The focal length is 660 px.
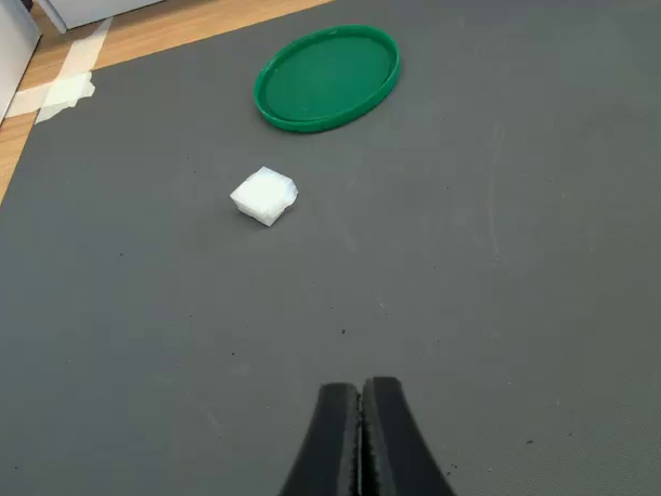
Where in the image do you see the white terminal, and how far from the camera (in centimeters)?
(263, 196), 31.7 centimeters

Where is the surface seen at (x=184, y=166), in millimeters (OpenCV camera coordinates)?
(-81, -45, 366)

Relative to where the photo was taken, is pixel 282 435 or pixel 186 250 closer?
pixel 282 435

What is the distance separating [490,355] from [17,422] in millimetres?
204

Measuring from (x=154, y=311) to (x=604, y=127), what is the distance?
0.22 metres

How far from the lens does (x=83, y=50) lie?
0.51 meters

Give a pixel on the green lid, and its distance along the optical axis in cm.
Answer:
[326, 77], 37.6 cm

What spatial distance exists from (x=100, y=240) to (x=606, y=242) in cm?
24.6

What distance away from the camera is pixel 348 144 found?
1.105ft

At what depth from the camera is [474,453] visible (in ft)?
0.73

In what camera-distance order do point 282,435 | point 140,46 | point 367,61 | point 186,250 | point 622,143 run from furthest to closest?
point 140,46
point 367,61
point 186,250
point 622,143
point 282,435

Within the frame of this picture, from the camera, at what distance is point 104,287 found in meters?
0.33

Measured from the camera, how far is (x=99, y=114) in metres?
0.43

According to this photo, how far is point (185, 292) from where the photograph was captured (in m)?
0.31

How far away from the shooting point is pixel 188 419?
265mm

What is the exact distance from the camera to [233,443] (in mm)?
253

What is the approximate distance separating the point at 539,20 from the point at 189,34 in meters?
0.24

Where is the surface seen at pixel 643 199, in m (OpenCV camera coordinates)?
(0.125, -0.019, 0.265)

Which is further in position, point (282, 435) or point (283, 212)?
point (283, 212)
